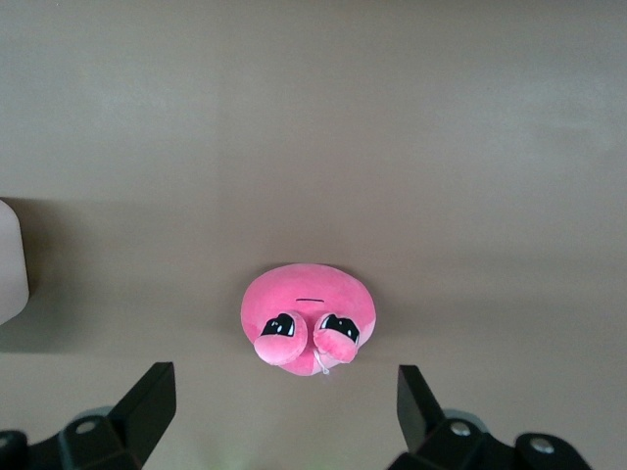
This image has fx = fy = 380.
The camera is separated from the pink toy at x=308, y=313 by 44.9 cm.
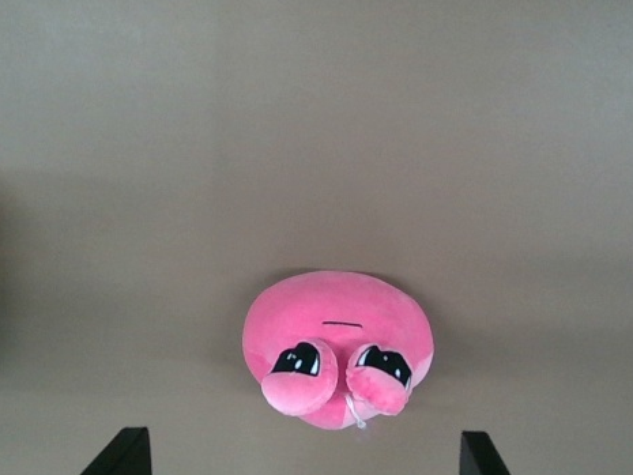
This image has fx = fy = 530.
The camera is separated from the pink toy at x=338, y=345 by 43.6 cm.
